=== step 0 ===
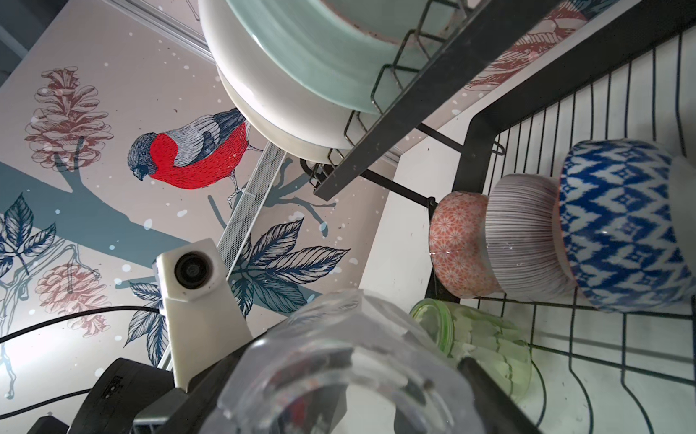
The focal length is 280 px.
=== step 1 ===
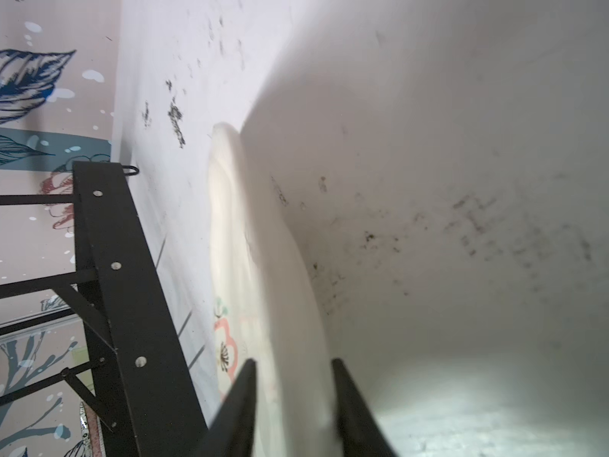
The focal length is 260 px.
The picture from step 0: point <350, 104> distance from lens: 16.9 centimetres
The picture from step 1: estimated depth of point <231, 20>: 16.4 centimetres
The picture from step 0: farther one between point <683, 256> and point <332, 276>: point <332, 276>
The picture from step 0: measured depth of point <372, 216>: 88.1 centimetres
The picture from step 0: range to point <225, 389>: 6.9 centimetres
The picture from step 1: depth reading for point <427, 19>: 8.9 centimetres
